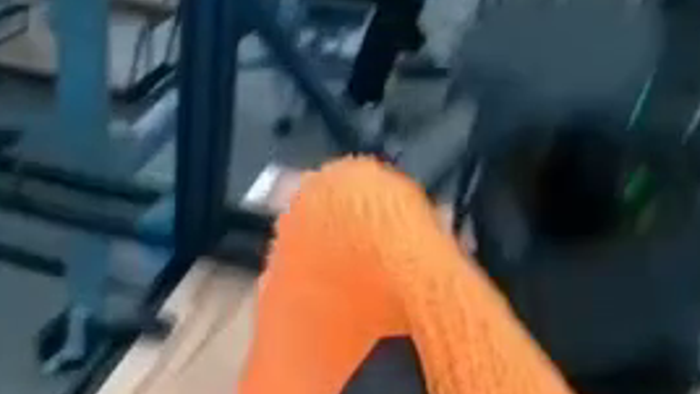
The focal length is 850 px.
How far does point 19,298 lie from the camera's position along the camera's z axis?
1.822 meters

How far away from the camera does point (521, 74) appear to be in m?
0.265

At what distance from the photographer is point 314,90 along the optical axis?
60.8cm

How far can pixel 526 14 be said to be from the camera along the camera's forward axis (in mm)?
288

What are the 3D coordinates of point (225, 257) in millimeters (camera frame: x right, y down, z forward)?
(-100, 49, 683)

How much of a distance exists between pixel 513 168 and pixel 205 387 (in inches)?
13.49

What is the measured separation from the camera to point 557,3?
29.1 centimetres

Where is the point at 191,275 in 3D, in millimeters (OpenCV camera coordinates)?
(-125, 62, 664)

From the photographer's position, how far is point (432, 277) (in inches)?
4.22

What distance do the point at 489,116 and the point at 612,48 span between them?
0.045 metres

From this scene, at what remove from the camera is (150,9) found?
5.661 feet

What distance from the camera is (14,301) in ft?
5.971

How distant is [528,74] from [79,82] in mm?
1277

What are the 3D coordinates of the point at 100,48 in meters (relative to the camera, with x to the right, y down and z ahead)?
(-0.409, -0.242, 1.395)

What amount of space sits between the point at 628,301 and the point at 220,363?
375mm

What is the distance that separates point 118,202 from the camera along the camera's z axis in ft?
2.352
